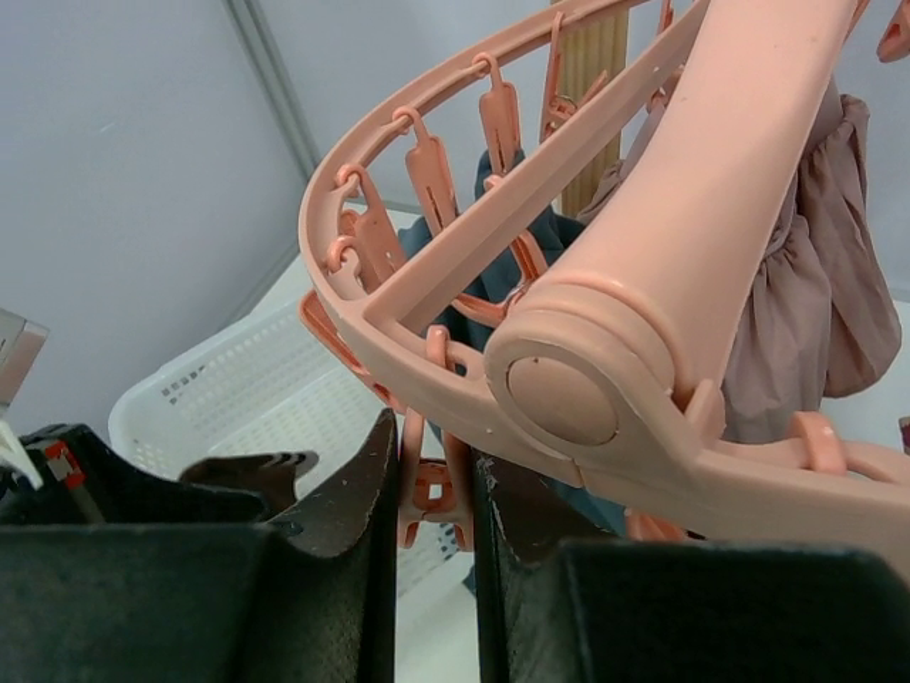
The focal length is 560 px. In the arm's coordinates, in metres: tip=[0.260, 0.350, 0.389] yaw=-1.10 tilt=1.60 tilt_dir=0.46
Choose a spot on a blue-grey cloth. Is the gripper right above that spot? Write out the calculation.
Blue-grey cloth: at (555, 231)
Spot straight below the gripper: (440, 421)
Offset right in the picture ≈ 0.050 m
Offset up in the picture ≈ 0.180 m
Picture right, in the arm's axes = (cos(yaw), sin(yaw)) = (cos(-1.10), sin(-1.10)) = (0.454, -0.891)
Picture up, in the arm's axes = (-sin(yaw), cos(yaw)) = (0.891, 0.454)
Move = offset right × picture right + offset up × picture up = 0.050 × (0.454, -0.891) + 0.180 × (0.891, 0.454) = (0.183, 0.037) m
Goal = tip + move = (0.260, 0.350) + (0.183, 0.037) = (0.443, 0.387) m
Distance to move = √(0.183² + 0.037²) = 0.187 m
Lined up (within 0.02 m)? 0.187 ≥ 0.02, so no
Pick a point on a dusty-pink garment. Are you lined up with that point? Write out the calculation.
Dusty-pink garment: at (819, 326)
Spot straight below the gripper: (440, 421)
Offset right in the picture ≈ 0.212 m
Offset up in the picture ≈ 0.157 m
Picture right, in the arm's axes = (cos(yaw), sin(yaw)) = (cos(-1.10), sin(-1.10)) = (0.454, -0.891)
Picture up, in the arm's axes = (-sin(yaw), cos(yaw)) = (0.891, 0.454)
Move = offset right × picture right + offset up × picture up = 0.212 × (0.454, -0.891) + 0.157 × (0.891, 0.454) = (0.236, -0.118) m
Goal = tip + move = (0.260, 0.350) + (0.236, -0.118) = (0.496, 0.232) m
Distance to move = √(0.236² + (-0.118)²) = 0.264 m
Lined up (within 0.02 m)? 0.264 ≥ 0.02, so no
